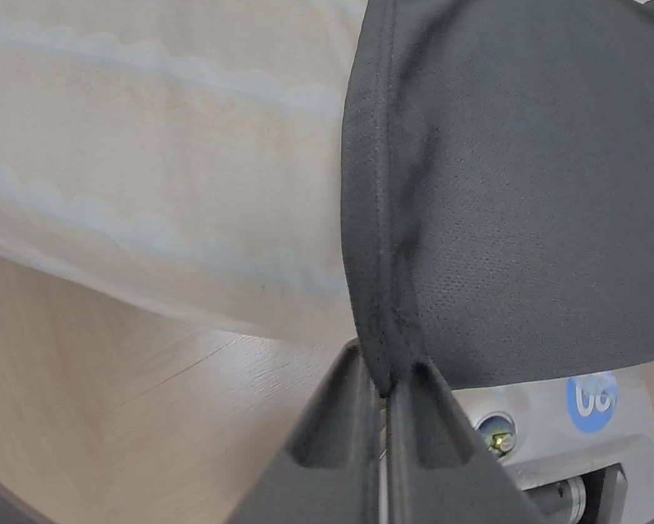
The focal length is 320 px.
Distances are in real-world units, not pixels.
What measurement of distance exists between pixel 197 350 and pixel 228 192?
467mm

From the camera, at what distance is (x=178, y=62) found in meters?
0.129

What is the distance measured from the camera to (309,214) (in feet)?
0.432

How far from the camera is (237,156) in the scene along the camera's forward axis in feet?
0.424

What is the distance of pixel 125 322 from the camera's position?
51.5cm

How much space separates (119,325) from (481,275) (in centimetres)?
56.9

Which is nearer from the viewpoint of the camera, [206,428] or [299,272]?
[299,272]

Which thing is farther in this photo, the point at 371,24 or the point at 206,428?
the point at 206,428

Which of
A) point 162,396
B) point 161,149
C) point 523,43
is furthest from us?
point 162,396

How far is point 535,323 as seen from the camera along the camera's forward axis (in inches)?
5.09

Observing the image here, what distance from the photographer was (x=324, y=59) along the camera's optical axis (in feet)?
0.464

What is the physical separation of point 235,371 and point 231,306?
0.428m

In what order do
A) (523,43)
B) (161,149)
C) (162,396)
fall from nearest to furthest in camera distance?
(161,149)
(523,43)
(162,396)

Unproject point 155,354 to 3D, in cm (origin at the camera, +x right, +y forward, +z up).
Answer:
(-27.5, 51.4, -15.7)

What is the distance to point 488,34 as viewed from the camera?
143 mm

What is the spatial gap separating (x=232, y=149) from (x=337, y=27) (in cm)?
9.2

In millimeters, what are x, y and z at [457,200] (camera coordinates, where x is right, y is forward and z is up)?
(56, 130, 25)

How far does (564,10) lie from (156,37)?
29.2cm

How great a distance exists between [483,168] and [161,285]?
0.514 feet

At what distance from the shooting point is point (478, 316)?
4.97 inches

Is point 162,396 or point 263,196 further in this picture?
point 162,396

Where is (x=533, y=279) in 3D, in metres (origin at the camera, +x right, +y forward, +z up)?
(0.091, 0.130, -0.012)

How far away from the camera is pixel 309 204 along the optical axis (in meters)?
0.132
